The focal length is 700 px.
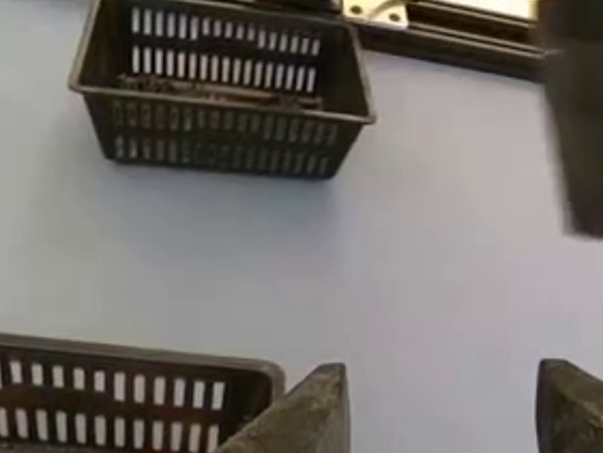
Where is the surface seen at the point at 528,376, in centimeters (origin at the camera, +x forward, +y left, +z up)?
(32.9, -11.2, -7.4)

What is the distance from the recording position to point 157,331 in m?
0.318

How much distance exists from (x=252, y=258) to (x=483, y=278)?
12.7cm

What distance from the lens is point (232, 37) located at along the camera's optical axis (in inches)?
17.74

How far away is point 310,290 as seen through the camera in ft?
1.151

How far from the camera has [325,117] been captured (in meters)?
0.374

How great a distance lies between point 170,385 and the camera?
24.6 centimetres

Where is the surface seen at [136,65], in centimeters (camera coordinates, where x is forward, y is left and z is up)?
(45.3, 10.1, 9.9)

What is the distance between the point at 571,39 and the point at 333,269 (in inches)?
8.87

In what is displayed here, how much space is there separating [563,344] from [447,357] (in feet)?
0.222

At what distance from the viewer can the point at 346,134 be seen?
15.09 inches

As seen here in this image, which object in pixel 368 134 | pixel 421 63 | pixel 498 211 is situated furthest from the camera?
pixel 421 63

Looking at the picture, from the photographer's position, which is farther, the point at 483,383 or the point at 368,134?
the point at 368,134

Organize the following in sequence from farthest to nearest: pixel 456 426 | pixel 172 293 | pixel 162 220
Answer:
pixel 162 220, pixel 172 293, pixel 456 426

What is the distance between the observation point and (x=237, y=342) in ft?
1.051

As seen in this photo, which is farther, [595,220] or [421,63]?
[421,63]

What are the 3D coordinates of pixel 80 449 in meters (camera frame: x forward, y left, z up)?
(0.263, 0.082, -0.084)

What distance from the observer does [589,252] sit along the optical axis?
0.407 m

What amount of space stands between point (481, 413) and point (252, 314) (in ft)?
0.384

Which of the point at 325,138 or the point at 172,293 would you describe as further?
the point at 325,138

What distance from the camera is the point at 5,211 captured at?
1.182 feet

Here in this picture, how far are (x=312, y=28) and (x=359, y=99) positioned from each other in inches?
3.21

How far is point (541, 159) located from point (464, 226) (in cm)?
10.6
